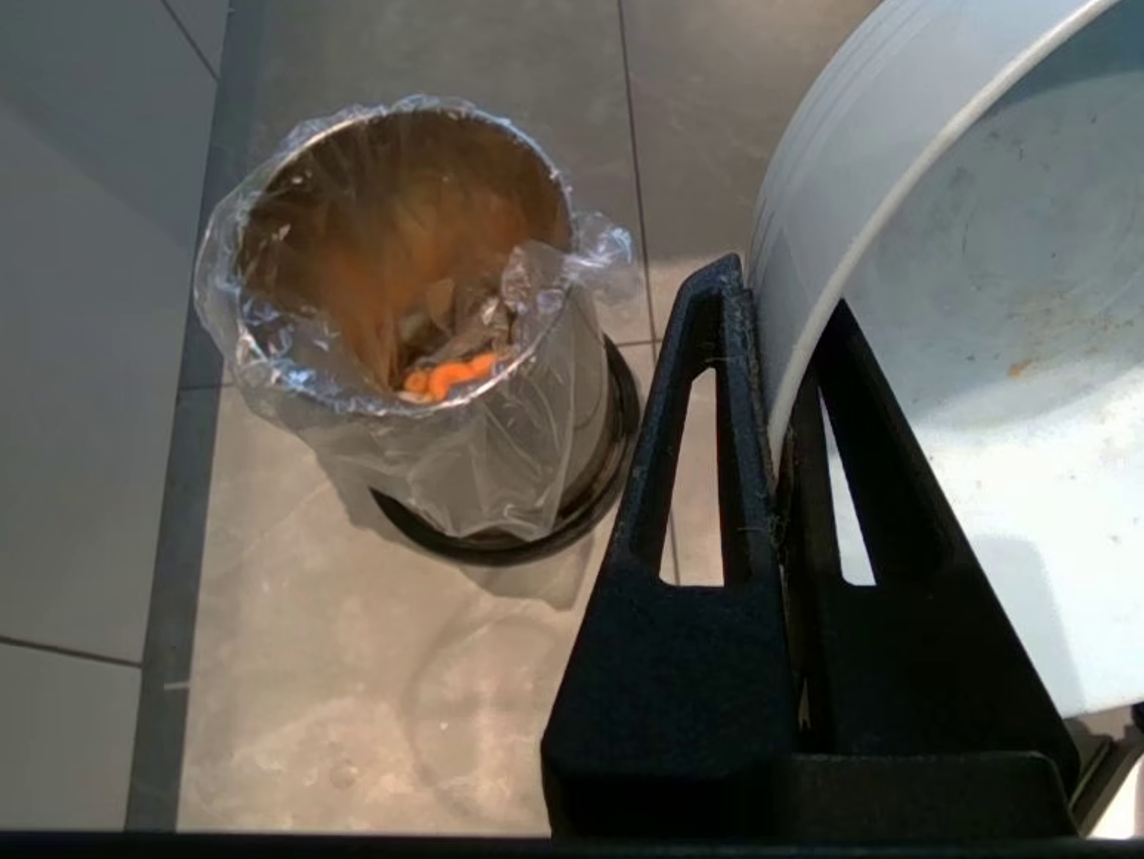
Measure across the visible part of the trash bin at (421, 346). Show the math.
Actual span ≈ 21.0 cm
Edge pixels: (321, 464), (564, 179)
Apparent span = √((564 - 321)² + (464 - 179)²) = 375 px
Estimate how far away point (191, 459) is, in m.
0.791
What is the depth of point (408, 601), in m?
0.744
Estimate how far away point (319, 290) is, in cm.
61.0
